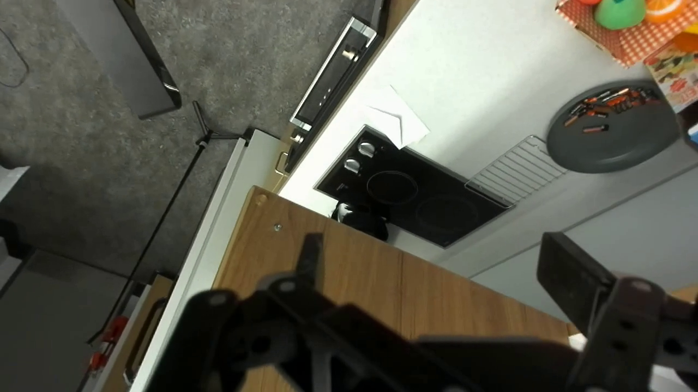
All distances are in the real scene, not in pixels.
From point (104, 230) to point (234, 60) it is 2.10m.
Point (60, 53) has a depth from the camera of 2.00m.
Between point (37, 304) and point (591, 116), the greater distance from the camera belongs to point (37, 304).
From the lens, point (104, 230) is about 3.24m away.
